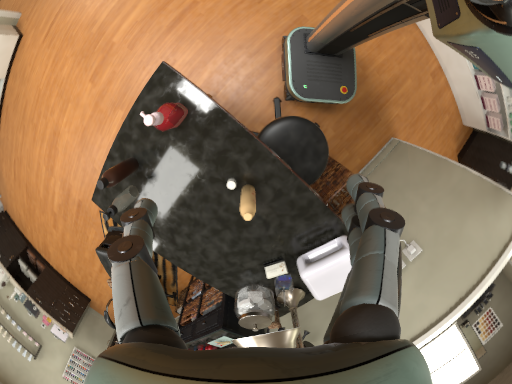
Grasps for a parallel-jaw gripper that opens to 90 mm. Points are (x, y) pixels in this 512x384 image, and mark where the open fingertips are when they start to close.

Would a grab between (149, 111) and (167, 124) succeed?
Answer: No

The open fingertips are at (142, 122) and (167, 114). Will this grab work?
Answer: Yes

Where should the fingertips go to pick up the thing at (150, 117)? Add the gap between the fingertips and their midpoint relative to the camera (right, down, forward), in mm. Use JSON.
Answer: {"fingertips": [[150, 127], [154, 108]], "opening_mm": 45, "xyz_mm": [-238, -170, 384]}

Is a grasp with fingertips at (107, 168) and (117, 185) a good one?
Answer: No

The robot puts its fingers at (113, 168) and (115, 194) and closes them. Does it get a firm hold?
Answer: No

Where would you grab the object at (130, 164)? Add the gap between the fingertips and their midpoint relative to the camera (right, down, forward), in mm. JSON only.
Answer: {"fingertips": [[103, 170], [112, 188]], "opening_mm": 58, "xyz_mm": [-415, -34, 438]}

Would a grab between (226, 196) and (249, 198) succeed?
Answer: No

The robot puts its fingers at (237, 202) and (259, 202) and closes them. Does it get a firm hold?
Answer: No

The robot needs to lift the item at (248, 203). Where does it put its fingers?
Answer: [[232, 209], [263, 207]]

